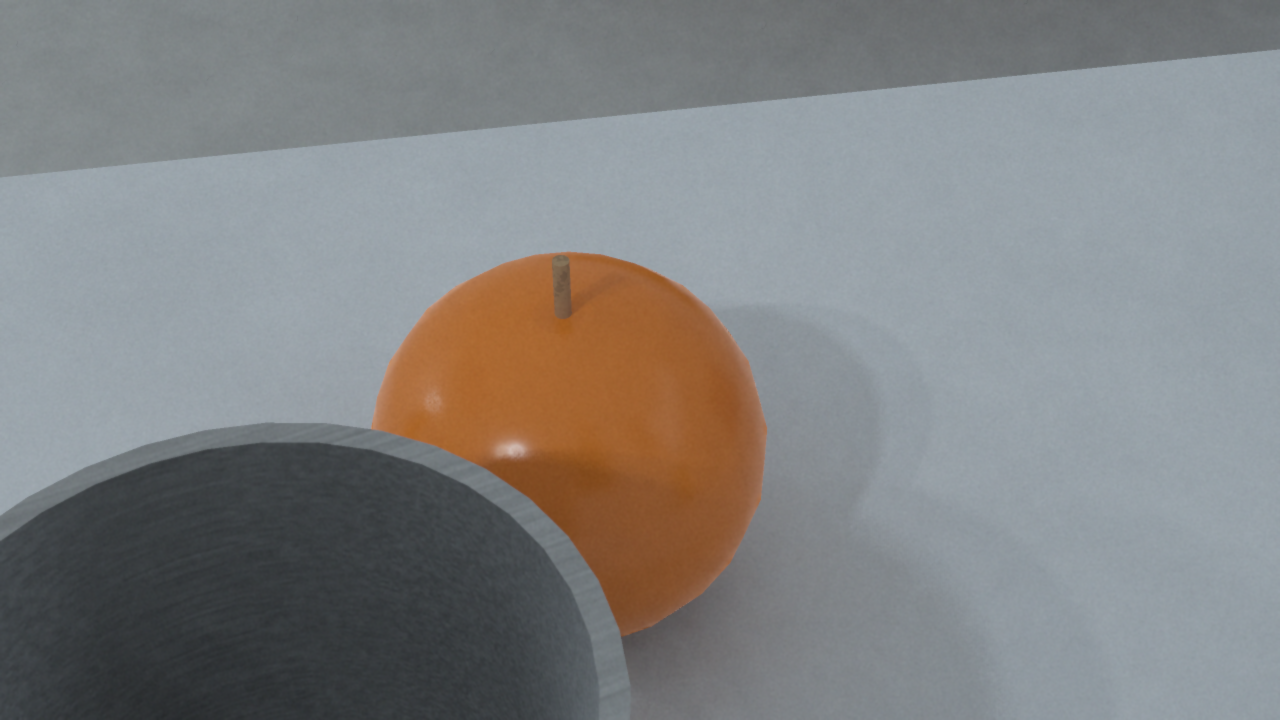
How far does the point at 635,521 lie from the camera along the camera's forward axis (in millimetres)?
225

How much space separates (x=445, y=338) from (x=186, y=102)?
1.271 metres

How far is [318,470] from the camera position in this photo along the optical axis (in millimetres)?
179

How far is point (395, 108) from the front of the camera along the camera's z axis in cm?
141.9

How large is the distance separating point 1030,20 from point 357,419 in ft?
4.387

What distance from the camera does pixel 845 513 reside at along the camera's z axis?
27.9cm

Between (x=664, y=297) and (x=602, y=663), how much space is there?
0.093 meters

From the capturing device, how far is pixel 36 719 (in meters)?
0.178

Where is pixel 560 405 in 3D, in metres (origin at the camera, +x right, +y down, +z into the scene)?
(-0.011, 0.006, 0.223)

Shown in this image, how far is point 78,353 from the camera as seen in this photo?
30.9 cm

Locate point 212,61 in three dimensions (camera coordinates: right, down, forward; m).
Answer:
(-0.396, -0.276, 1.473)

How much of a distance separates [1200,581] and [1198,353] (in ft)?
0.186

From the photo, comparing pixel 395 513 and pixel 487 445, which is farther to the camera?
pixel 487 445

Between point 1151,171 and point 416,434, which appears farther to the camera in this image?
point 1151,171

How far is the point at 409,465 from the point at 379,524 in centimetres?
1.1

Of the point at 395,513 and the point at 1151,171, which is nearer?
the point at 395,513

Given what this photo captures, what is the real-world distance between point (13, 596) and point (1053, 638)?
0.163 metres

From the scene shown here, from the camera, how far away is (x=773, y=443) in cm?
29.1

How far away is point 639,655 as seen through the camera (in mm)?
258

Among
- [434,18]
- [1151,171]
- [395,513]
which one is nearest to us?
[395,513]

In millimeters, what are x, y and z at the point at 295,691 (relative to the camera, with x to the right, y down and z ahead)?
(-44, 42, 201)

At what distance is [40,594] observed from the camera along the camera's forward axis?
17.4 cm

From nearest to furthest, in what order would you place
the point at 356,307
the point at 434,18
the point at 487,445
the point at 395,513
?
the point at 395,513 → the point at 487,445 → the point at 356,307 → the point at 434,18
